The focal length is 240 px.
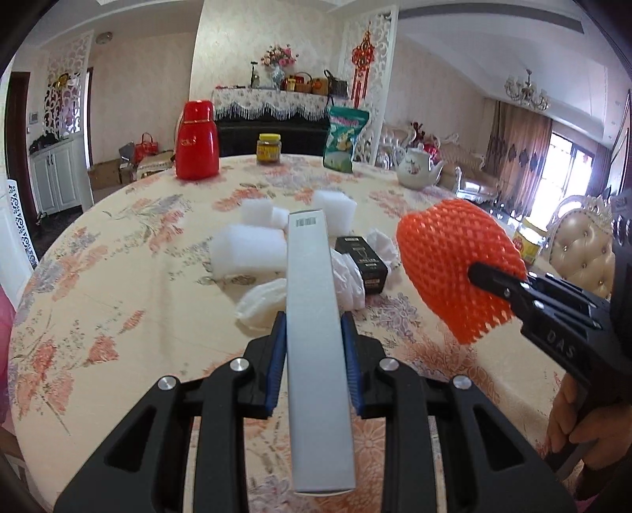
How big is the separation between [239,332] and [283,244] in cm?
12.4

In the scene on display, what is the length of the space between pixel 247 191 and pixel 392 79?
11.877ft

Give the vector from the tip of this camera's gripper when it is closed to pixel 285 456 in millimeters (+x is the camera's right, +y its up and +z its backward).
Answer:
(-21, -107, -3)

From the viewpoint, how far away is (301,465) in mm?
66

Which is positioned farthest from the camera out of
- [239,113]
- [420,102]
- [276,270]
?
[420,102]

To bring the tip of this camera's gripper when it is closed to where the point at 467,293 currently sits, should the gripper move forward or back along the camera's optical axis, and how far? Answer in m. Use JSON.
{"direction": "forward", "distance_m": 0.027}

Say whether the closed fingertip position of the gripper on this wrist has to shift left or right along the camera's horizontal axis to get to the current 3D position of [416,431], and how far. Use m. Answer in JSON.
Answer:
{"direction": "right", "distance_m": 0.027}

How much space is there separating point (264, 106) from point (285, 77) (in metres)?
0.493

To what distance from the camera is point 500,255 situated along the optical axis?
141mm

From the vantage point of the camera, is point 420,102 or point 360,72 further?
point 420,102

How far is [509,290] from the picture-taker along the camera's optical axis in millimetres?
121

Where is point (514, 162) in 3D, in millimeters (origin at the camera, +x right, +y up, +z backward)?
(4190, 2057, -3538)

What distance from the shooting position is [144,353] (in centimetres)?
17.9

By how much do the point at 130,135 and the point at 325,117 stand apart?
303.2cm

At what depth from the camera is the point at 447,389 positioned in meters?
0.065

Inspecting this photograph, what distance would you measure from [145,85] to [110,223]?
12.687 feet

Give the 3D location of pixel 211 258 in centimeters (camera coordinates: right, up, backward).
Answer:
(-12.7, 0.2, -28.2)

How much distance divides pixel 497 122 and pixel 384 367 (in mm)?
6131

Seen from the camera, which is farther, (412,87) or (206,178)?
(412,87)

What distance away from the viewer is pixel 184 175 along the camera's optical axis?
1.965 feet

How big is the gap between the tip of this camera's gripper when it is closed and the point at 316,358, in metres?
0.033

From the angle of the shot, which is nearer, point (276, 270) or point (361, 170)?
point (276, 270)

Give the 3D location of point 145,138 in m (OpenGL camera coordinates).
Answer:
(-2.671, 1.914, -2.786)

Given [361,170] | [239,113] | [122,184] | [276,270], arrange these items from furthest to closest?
[122,184], [239,113], [361,170], [276,270]

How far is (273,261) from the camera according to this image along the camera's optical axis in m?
0.281

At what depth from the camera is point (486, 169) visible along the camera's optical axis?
4243 mm

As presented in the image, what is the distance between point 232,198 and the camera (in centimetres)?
51.3
